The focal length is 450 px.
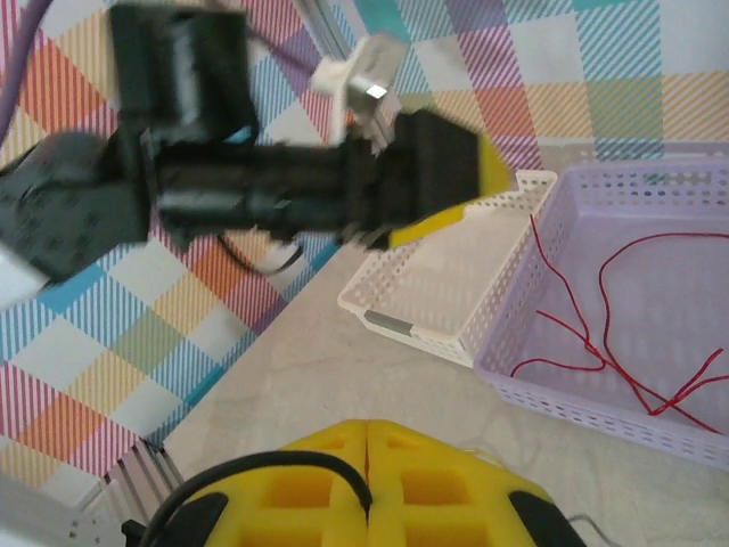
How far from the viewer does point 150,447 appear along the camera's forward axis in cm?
75.3

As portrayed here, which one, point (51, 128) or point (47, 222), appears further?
point (51, 128)

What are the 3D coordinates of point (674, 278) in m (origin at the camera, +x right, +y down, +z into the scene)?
(0.364, 0.004, 0.511)

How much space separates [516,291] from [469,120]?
1.209 feet

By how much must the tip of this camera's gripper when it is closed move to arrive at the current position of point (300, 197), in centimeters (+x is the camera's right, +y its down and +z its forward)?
(-3.5, -7.9, 16.3)

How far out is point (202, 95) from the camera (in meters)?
0.221

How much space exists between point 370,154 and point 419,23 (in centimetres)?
54.0

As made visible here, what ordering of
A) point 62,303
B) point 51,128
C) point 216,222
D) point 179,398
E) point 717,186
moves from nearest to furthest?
1. point 216,222
2. point 717,186
3. point 51,128
4. point 62,303
5. point 179,398

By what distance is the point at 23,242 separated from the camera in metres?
0.222

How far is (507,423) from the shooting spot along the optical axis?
0.494 meters

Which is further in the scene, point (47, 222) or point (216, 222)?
point (216, 222)

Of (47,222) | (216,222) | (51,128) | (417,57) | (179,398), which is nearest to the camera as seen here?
(47,222)

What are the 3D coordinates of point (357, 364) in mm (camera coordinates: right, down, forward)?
(-3, 130, 655)

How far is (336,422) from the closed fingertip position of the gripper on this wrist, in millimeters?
536

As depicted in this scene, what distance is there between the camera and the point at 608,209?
0.611 m

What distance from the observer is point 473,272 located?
662mm

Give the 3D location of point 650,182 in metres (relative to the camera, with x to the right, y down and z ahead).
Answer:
(0.363, -0.115, 0.552)

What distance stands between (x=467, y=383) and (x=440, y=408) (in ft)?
0.149

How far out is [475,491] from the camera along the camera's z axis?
0.211 feet

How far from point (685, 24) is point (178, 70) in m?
0.516

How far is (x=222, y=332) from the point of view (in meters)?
0.823

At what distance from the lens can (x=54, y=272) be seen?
0.236 metres

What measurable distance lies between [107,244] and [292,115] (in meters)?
0.635

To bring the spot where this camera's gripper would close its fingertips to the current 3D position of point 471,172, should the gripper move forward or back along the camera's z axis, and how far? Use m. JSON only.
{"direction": "forward", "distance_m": 0.144}

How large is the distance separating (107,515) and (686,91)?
0.970 m

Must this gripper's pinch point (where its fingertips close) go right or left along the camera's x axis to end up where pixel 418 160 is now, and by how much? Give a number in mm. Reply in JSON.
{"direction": "right", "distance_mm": 30}

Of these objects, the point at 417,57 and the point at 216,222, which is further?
the point at 417,57
